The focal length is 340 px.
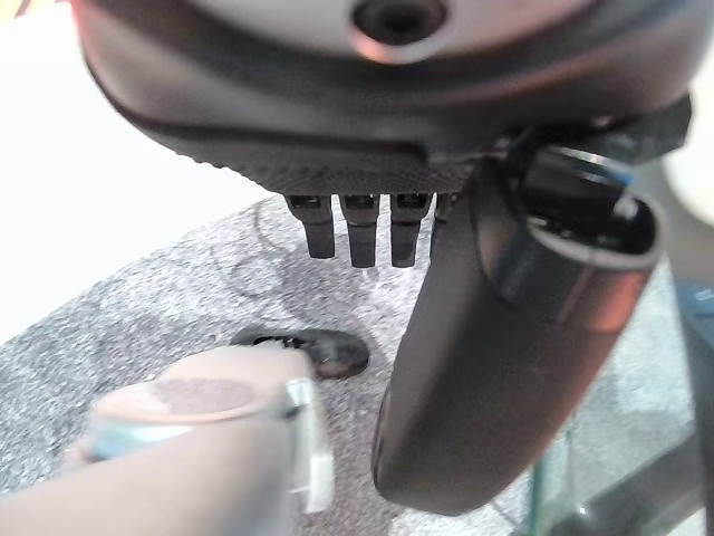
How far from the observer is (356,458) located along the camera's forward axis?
0.47m

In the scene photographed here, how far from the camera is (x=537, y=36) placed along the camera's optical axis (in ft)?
0.15

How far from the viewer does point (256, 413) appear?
0.578 ft

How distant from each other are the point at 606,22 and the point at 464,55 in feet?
0.06

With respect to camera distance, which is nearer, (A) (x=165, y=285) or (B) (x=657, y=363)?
(A) (x=165, y=285)

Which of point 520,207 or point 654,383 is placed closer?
point 520,207

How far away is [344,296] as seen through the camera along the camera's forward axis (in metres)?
0.50

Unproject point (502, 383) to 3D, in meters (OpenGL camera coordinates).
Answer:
(0.028, -0.022, -0.072)

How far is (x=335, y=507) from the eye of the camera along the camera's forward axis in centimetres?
45.6

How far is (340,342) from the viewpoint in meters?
0.47

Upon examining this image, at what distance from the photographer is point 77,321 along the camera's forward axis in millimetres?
421

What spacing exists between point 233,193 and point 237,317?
17.8 cm

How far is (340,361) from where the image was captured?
0.46 m

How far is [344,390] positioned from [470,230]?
0.45m

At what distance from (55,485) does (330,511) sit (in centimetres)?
43.2

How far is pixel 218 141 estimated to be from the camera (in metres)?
0.06

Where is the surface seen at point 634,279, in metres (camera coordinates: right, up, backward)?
(0.044, 0.000, -0.057)

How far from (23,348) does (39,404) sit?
0.230ft

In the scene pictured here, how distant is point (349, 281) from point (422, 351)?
1.381 feet

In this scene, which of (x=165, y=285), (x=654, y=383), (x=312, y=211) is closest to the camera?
(x=312, y=211)

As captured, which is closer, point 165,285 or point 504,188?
point 504,188

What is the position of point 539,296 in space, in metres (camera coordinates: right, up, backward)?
(0.030, -0.003, -0.061)

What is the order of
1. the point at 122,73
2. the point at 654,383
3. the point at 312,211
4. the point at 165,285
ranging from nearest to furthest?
the point at 122,73 → the point at 312,211 → the point at 165,285 → the point at 654,383
